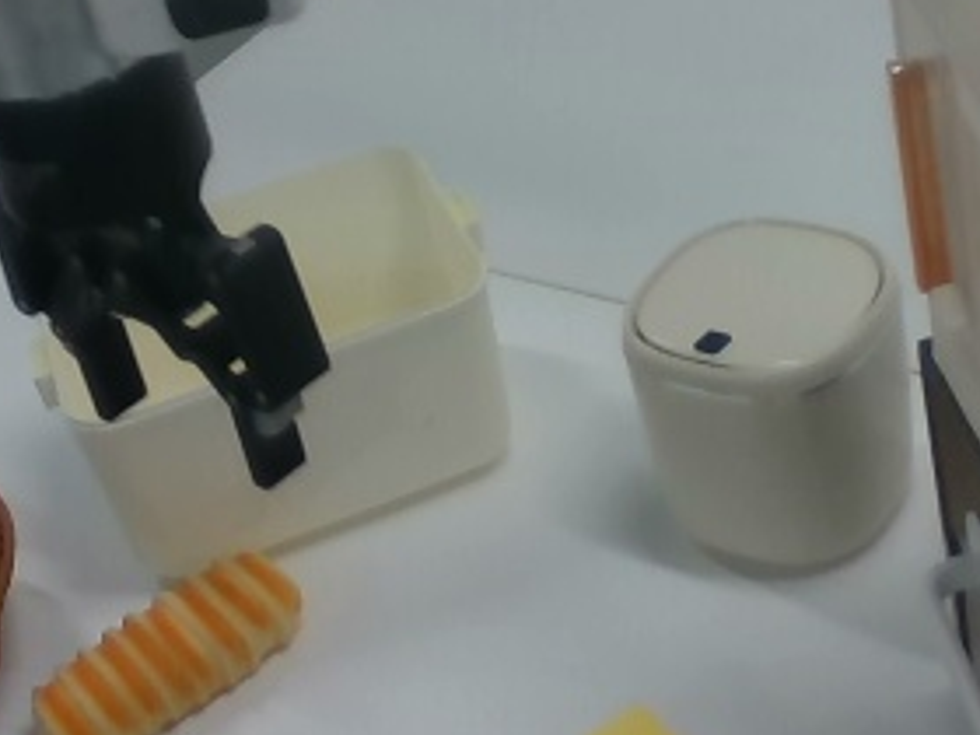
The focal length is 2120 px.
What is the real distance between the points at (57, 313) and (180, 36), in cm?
16.2
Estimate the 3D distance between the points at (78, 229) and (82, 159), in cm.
2.6
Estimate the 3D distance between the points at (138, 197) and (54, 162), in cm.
3.0
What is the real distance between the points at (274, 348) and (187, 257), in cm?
4.9
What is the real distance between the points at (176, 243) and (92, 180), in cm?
3.8
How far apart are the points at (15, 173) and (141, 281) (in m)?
0.059
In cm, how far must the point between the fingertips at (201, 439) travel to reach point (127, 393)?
4.4
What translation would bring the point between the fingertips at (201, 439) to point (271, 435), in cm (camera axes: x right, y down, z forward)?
3.1, -0.6, -5.3
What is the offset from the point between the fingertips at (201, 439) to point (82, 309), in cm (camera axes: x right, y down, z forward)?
-4.2, -4.9, -1.6
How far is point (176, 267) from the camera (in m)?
0.719
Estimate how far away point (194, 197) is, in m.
0.720
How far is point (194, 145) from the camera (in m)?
0.720
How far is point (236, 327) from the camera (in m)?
0.708
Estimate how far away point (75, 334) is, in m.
0.799
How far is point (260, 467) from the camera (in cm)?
75.3
